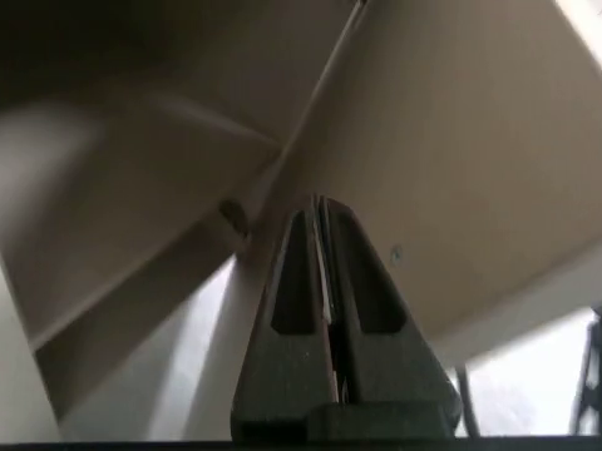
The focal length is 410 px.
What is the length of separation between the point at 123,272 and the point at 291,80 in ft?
0.926

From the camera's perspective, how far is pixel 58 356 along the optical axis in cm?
51.5

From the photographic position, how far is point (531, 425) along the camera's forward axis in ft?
3.201

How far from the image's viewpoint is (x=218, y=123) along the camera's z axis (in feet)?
1.674

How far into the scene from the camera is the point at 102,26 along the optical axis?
0.533 m

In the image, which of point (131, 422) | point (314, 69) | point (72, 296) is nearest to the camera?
point (72, 296)

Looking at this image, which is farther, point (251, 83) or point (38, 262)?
point (251, 83)

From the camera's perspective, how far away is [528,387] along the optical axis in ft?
3.407

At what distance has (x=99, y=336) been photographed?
550mm

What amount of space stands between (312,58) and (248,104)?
115 mm

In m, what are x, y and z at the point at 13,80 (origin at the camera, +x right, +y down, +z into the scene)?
(-0.309, -0.156, 0.422)

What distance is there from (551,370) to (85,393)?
1.150m

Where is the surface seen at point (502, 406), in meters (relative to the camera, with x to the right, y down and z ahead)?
(0.480, 0.433, 0.968)

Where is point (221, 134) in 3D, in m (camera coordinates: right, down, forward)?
(-0.099, -0.112, 0.499)

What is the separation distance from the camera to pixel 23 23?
481mm

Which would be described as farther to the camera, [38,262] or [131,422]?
[131,422]

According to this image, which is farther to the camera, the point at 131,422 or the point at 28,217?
the point at 131,422

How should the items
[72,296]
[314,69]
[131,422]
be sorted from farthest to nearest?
[131,422] → [314,69] → [72,296]

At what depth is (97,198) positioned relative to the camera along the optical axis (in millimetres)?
374

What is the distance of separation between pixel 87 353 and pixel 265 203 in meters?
0.319

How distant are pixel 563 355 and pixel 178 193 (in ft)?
4.037

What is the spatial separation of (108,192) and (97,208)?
0.023m

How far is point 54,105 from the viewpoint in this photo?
0.423 meters
